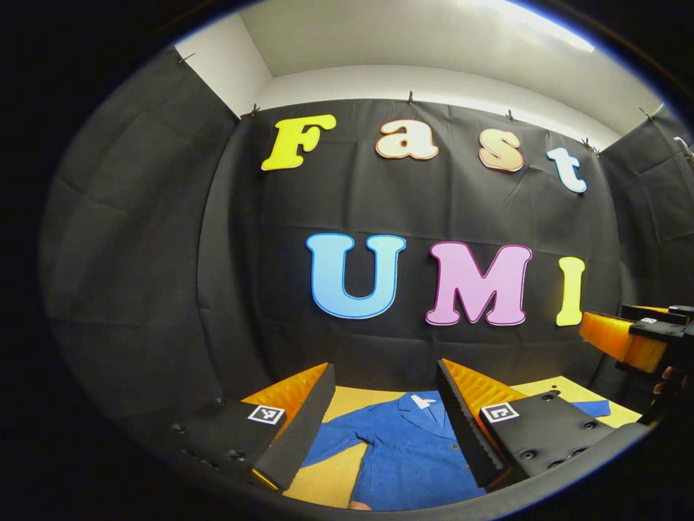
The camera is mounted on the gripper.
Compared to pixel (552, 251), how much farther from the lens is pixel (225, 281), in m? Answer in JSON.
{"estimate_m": 0.238}
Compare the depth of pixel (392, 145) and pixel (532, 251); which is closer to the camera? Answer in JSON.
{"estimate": "pixel (532, 251)"}
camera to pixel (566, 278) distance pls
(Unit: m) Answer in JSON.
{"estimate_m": 0.519}
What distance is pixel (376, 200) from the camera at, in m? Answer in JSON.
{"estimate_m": 0.711}
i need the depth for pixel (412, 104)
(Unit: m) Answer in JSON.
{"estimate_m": 0.698}
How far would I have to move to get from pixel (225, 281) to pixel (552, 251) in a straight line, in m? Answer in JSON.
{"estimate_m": 1.167}
